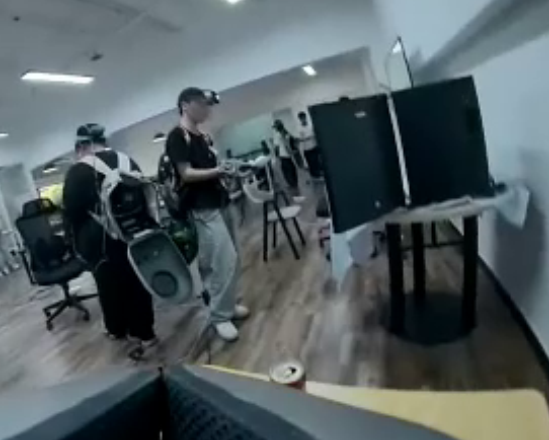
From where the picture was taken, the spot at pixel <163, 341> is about 191.3 cm away.
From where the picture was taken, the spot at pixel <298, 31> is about 404.1 cm away.
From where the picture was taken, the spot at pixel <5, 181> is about 389.4 cm away.
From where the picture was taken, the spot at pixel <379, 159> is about 126.0 cm away.
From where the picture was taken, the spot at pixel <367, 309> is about 204.6 cm away.
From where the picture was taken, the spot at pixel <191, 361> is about 169.3 cm away.
